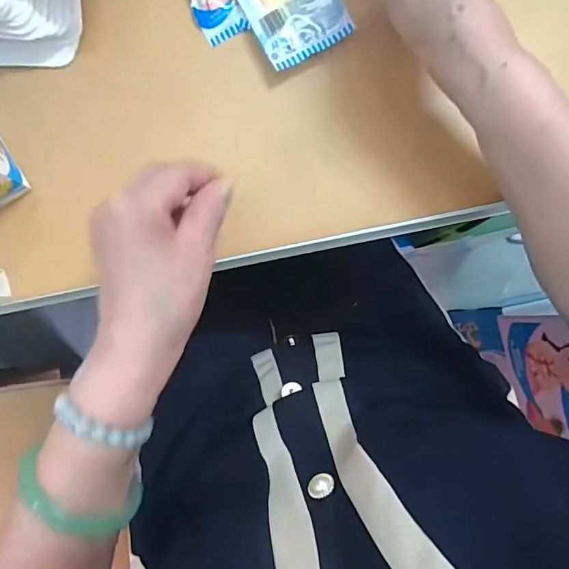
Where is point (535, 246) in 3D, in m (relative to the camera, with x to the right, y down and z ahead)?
(0.175, -0.025, 0.329)

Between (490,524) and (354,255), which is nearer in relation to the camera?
(490,524)

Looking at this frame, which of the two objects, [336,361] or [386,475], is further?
[336,361]

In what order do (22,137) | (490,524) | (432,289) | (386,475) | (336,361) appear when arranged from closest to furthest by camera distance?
(490,524) → (386,475) → (22,137) → (336,361) → (432,289)

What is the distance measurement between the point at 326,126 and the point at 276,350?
8.24 inches

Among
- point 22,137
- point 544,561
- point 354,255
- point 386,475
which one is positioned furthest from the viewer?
point 354,255

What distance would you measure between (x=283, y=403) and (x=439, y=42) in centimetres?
26.2

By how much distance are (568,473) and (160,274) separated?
0.741 ft

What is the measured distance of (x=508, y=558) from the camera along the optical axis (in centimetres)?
18.7

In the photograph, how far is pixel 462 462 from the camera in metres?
0.239

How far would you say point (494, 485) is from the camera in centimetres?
22.0

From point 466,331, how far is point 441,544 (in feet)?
2.580

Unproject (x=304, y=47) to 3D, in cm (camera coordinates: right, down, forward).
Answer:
(1.5, -17.4, 35.4)

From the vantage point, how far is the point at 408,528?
211mm

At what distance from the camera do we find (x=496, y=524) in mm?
202

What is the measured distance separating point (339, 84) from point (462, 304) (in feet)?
2.539

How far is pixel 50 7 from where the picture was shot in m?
0.328

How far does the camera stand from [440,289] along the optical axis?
1.050 meters

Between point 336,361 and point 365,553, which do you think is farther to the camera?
point 336,361

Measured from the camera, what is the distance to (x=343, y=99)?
364mm

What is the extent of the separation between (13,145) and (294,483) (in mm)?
320

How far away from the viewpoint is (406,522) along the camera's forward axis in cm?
21.4

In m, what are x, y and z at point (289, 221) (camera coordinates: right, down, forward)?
(0.004, -0.049, 0.372)
